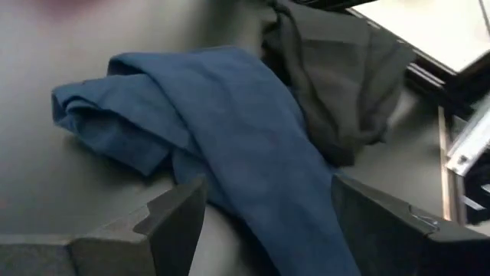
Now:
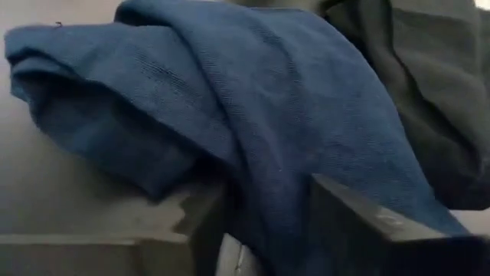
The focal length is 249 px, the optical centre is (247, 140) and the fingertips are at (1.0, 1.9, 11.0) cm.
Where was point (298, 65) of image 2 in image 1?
[228, 88]
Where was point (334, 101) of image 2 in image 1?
[255, 106]
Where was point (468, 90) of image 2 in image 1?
[340, 91]
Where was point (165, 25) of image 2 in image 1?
[142, 73]
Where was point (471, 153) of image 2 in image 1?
[336, 131]
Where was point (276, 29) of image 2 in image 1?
[214, 67]
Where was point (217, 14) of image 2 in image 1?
[175, 62]
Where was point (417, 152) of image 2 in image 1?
[311, 134]
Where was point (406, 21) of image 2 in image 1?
[312, 47]
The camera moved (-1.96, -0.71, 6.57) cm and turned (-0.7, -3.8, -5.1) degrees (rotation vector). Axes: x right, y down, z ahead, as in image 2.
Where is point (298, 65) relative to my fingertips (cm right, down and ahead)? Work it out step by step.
In image 1: (228, 88)
Lens distortion: small
Corrected for the turn = (228, 88) rotated by (0.7, 3.8, 5.1) degrees = (249, 84)
Shift in x = 249 - 298 = -49 px
Pixels from centre = 249 - 247 = 2 px
Depth = (focal length * move right - pixels from centre * move ahead) / shift = (249 * (-1.96) - 2 * 6.57) / (-49) = (-488.04 - 13.14) / (-49) = -501.18 / (-49) = 10.2 cm
Right of the camera = (x - centre x) * depth / focal length = (298 - 247) * 10.2 / 249 = 2.1 cm
Down from the camera = (y - centre y) * depth / focal length = (65 - 140) * 10.2 / 249 = -3.1 cm
From the fingertips = (right, down, depth) - fingertips = (2.1, -3.1, 10.2) - (1.0, 1.9, 11.0) = (1.1, -5.0, -0.8) cm
Between the fingers? no
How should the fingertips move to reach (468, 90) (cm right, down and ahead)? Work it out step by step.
In image 1: (340, 91)
Lens distortion: small
Corrected for the turn = (340, 91) rotated by (0.7, 3.8, 5.1) degrees = (364, 96)
Shift in x = 364 - 468 = -104 px
Pixels from centre = 364 - 247 = 117 px
Depth = (focal length * move right - pixels from centre * move ahead) / shift = (249 * (-1.96) - 117 * 6.57) / (-104) = (-488.04 - 768.69) / (-104) = -1256.73 / (-104) = 12.1 cm
Right of the camera: about 10.9 cm
Down from the camera: about -2.5 cm
From the fingertips = (right, down, depth) - fingertips = (10.9, -2.5, 12.1) - (1.0, 1.9, 11.0) = (9.9, -4.4, 1.1) cm
Between the fingers? no
